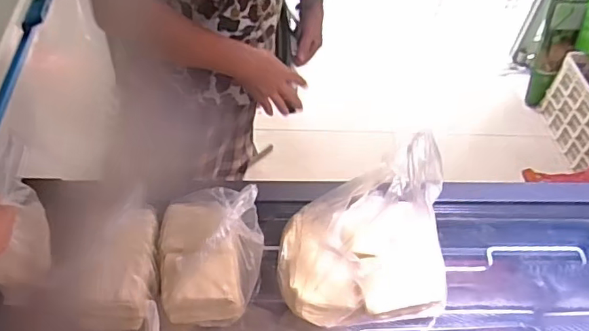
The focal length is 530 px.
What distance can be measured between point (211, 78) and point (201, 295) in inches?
17.04

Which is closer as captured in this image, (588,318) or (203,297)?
(203,297)

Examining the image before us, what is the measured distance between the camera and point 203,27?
883 millimetres

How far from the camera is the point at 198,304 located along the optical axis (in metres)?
0.667

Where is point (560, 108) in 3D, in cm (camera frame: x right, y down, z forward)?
(118.3, -24.3, 245.9)

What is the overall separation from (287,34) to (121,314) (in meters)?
0.659

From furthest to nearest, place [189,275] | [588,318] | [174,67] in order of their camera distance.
1. [588,318]
2. [174,67]
3. [189,275]

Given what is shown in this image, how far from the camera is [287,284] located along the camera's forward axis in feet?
2.297

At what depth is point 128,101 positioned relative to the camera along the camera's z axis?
1.035 m

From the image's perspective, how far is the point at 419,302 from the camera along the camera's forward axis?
2.351 feet

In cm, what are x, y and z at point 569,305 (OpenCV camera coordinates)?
(56.1, 29.1, 108.8)

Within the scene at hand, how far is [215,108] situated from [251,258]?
0.385m

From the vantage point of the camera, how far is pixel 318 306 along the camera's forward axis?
66.6 centimetres

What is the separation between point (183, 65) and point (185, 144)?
155mm

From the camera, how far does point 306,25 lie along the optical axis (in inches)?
45.00

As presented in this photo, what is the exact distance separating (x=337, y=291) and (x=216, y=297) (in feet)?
0.515

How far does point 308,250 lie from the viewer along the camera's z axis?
0.663 metres

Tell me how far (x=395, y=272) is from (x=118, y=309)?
1.194 ft

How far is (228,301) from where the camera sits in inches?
26.29

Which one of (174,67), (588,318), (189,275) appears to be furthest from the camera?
(588,318)

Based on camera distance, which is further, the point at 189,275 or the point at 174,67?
the point at 174,67

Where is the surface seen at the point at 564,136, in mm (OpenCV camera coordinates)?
(1203, -121, 2453)
